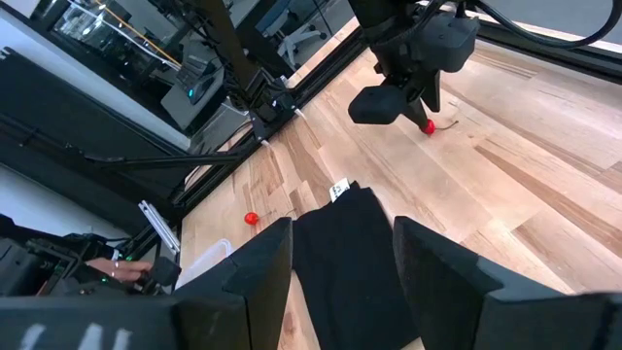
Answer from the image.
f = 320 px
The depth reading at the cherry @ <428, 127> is 18 inches.
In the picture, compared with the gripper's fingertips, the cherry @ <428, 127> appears higher.
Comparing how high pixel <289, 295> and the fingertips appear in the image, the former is lower.
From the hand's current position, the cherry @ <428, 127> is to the right.
